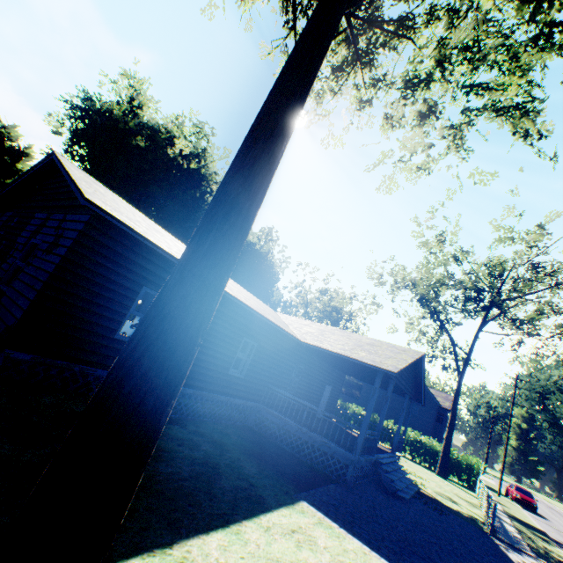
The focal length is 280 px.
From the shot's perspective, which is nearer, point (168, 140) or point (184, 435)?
point (184, 435)

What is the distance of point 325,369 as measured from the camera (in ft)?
62.2

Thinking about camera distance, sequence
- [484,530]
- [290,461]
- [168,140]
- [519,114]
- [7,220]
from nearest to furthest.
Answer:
1. [519,114]
2. [290,461]
3. [7,220]
4. [484,530]
5. [168,140]

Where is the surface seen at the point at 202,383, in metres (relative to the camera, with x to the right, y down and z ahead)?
(-2.94, 3.83, 10.52)

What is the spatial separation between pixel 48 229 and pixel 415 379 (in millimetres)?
19411

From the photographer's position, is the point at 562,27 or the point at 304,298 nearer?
the point at 562,27

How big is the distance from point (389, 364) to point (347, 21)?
38.7 ft

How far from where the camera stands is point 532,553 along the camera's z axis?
38.5 feet

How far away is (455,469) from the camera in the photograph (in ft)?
82.3

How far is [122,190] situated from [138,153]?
6006mm

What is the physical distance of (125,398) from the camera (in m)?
2.58

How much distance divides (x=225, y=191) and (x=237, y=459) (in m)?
8.28

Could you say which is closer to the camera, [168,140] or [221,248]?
[221,248]

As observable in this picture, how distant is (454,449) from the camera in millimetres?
26000

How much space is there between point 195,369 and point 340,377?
46.3 feet

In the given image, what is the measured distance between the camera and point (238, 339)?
38.4 feet

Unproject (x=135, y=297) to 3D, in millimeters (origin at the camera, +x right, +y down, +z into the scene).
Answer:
(-4154, 464, 8031)

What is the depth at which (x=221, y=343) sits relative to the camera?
10.9 m

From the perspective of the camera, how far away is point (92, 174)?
1177 inches

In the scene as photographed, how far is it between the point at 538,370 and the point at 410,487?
285 ft

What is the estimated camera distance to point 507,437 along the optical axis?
1110 inches

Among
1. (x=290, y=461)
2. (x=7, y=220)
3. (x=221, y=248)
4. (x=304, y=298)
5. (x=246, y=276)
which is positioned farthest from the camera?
(x=304, y=298)

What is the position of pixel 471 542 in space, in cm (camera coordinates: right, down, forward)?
(684, 941, 1016)
